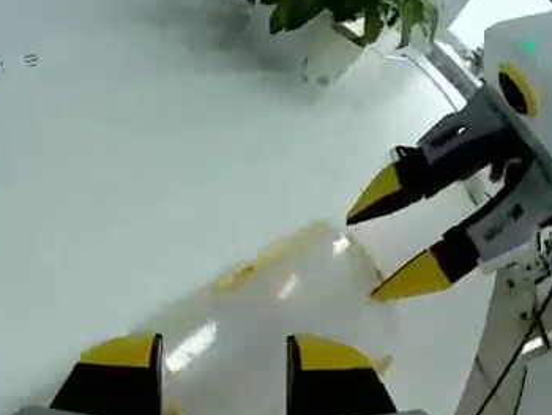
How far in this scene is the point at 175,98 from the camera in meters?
0.34

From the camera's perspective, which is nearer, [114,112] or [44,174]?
[44,174]

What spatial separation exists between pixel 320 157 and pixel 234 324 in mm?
249

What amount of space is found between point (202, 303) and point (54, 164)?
165 millimetres

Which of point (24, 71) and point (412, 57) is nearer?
point (24, 71)

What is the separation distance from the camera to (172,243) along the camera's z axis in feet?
0.82

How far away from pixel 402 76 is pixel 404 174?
2.737ft

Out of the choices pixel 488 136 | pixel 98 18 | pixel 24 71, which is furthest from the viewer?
pixel 98 18

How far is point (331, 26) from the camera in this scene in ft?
1.39

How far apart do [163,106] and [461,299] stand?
0.46 meters

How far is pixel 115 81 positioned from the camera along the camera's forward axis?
31.4 centimetres

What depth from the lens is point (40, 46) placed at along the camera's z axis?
28.2 centimetres

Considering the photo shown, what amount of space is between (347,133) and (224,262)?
314 mm

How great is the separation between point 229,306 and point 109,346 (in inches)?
6.53

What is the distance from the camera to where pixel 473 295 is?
43.6cm

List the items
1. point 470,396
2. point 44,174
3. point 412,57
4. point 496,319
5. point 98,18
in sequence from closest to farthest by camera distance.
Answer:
point 44,174, point 98,18, point 412,57, point 470,396, point 496,319

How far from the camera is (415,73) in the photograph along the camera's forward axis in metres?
1.03

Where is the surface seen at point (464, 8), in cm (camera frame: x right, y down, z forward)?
(232.4, -221.1, 293.8)

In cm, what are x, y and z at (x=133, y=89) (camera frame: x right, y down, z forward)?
(-15.2, -12.7, 32.0)

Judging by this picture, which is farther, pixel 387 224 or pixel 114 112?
pixel 387 224

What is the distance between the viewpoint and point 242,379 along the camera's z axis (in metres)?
0.22

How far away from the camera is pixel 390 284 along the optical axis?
18.6cm

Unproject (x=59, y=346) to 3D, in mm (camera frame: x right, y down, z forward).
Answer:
(-132, 92, 165)
